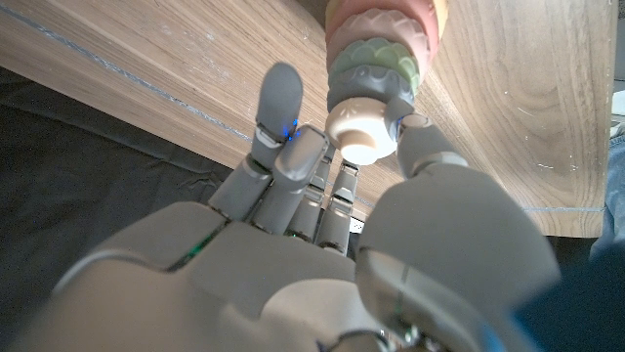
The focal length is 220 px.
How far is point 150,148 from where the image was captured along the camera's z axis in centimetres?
55.6

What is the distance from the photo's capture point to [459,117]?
0.864 feet

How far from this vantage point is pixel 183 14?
222 mm

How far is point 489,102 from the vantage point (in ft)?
0.760

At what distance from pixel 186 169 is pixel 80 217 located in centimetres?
22.4

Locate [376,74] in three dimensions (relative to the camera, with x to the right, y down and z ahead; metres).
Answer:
(0.036, -0.059, 0.128)

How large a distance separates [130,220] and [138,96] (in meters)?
0.277

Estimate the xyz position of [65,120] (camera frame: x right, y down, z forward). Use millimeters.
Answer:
(-528, -123, 461)

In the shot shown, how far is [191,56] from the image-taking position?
0.275 meters

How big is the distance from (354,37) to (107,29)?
317 millimetres

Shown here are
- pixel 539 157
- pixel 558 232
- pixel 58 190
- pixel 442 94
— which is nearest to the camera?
pixel 442 94

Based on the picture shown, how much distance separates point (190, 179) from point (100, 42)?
0.363m

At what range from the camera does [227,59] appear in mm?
266

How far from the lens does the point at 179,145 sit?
596 mm

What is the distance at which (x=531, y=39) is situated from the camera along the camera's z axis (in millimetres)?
170

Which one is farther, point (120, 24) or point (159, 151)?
point (159, 151)

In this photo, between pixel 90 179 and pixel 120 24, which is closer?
pixel 120 24

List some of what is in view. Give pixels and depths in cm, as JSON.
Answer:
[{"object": "cream top disk", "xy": [363, 132], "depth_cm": 12.9}]
